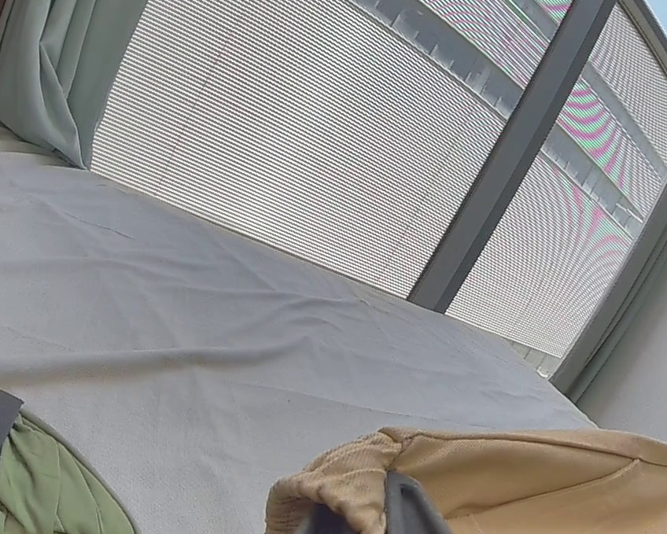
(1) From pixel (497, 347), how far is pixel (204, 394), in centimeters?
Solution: approx. 128.5 cm
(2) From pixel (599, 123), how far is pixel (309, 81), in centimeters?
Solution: approx. 128.0 cm
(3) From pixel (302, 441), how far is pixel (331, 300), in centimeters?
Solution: approx. 56.4 cm
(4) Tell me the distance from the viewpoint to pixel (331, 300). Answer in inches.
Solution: approx. 40.4 in
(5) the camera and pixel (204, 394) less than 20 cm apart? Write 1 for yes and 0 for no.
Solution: 0
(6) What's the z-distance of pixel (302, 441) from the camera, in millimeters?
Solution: approx. 478 mm
